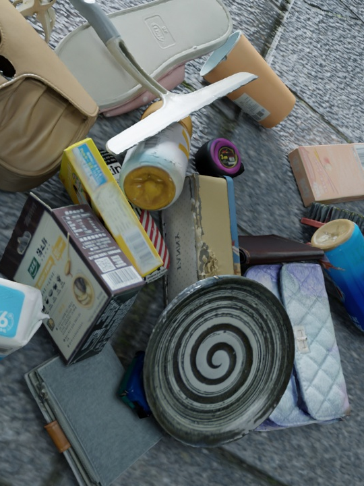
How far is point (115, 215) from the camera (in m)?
0.596
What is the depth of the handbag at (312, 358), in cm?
73.8
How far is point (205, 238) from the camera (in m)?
0.672
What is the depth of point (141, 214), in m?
0.651
